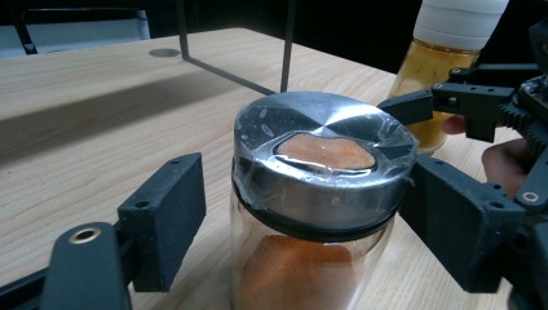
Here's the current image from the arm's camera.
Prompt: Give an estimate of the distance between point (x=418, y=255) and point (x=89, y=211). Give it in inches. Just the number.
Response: 10.6

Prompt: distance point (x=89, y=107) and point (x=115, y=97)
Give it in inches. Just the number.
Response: 1.6

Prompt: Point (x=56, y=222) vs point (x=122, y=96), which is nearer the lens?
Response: point (x=56, y=222)

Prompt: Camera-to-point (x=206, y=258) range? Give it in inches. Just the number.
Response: 8.0

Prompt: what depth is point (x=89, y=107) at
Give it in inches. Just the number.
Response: 14.8

